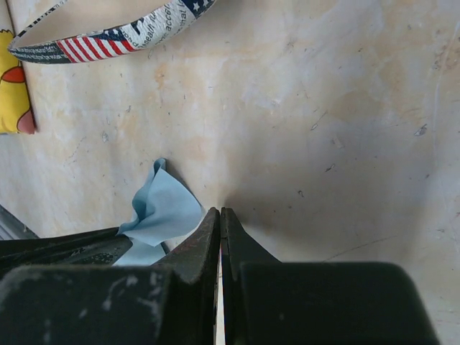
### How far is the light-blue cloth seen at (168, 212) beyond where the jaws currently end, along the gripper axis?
0.016 m

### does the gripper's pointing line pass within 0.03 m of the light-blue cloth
no

